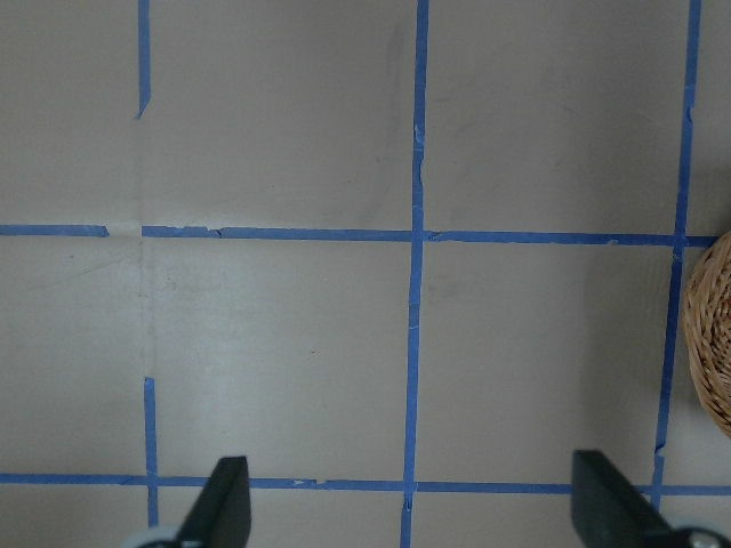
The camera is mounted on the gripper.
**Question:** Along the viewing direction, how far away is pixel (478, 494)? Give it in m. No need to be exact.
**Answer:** 0.50 meters

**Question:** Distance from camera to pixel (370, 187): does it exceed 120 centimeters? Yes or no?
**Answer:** no

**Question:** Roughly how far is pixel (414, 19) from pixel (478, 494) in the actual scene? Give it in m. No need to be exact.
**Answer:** 0.44 meters

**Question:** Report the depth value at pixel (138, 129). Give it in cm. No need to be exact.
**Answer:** 47 centimeters

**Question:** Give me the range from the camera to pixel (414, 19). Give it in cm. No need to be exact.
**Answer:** 46 centimeters

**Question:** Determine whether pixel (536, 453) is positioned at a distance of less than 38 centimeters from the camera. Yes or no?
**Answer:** no

